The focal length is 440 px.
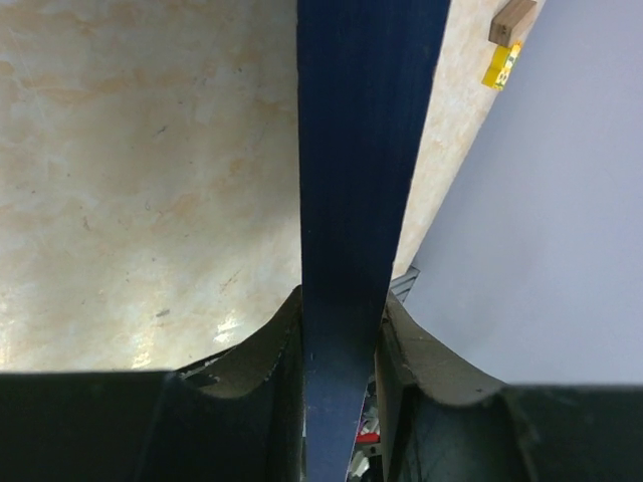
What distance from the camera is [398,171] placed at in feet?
0.260

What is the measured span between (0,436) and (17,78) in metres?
0.217

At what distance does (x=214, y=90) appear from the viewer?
27.9cm

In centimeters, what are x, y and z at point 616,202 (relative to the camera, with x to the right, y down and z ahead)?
(46.9, -6.1, 66.1)

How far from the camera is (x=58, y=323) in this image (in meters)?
0.285

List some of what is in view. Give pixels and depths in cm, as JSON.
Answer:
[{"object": "table", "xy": [61, 202], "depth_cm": 24.3}]

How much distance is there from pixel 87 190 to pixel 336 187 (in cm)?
21.7

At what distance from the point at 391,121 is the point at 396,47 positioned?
1.2 cm

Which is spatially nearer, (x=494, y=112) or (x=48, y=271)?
(x=48, y=271)

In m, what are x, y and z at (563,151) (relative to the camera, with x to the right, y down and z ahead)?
(0.402, -0.149, 0.697)

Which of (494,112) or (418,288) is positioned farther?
(418,288)

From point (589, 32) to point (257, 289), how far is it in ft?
2.138

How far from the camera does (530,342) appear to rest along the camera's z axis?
763mm

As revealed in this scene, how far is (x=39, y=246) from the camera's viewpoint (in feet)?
0.813

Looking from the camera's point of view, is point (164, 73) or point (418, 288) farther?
point (418, 288)

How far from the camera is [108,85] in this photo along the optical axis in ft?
0.749

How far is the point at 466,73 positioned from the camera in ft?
1.826

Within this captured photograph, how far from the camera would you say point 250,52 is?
0.933 ft
